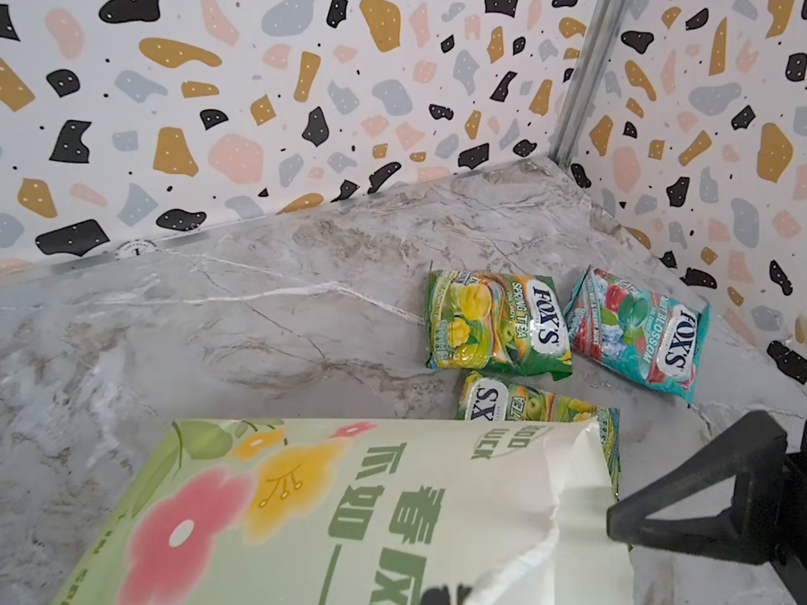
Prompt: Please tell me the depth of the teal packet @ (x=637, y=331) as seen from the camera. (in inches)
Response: 21.4 inches

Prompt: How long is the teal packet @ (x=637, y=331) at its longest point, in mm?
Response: 145 millimeters

